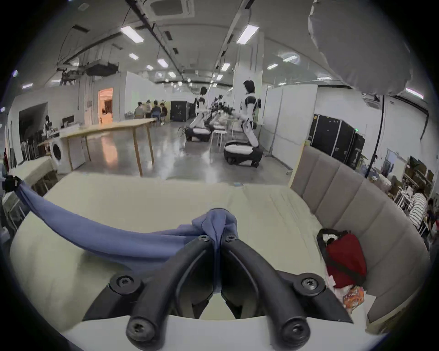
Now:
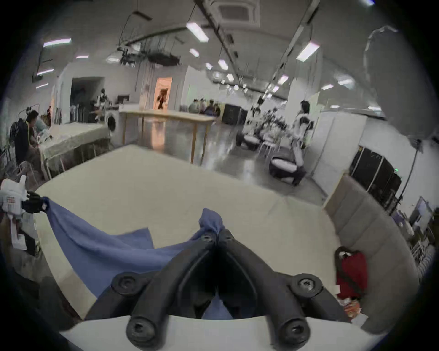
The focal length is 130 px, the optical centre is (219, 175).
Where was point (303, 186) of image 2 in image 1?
[264, 165]
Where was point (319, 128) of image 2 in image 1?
[269, 105]
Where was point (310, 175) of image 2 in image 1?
[269, 152]
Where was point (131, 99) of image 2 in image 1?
[75, 119]
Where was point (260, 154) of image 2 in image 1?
[212, 143]
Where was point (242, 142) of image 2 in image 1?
[192, 136]
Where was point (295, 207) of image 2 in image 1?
[256, 195]
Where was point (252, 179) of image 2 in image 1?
[207, 173]
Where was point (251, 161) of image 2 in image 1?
[204, 153]
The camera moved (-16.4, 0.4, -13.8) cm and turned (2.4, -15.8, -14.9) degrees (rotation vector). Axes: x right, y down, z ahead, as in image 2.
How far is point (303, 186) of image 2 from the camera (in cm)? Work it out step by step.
In image 1: (264, 165)
Lens distortion: too large to triangulate
Estimated depth ~ 243.3 cm
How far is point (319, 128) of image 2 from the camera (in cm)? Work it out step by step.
In image 1: (269, 105)
Lens distortion: too large to triangulate
Estimated depth ~ 267.2 cm
